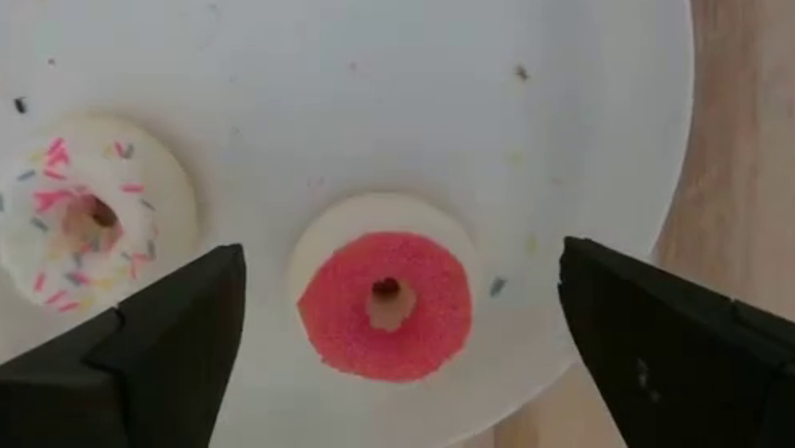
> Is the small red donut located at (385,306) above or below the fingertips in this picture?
In the picture, the small red donut located at (385,306) is below the fingertips.
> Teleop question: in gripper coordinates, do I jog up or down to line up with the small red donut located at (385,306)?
Move the gripper down.
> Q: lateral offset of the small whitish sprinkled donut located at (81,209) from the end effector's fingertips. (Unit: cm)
Something like 7.6 centimetres left.
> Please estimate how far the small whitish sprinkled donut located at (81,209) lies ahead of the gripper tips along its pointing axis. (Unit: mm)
Around 19 millimetres to go.
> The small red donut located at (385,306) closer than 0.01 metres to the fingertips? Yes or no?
no
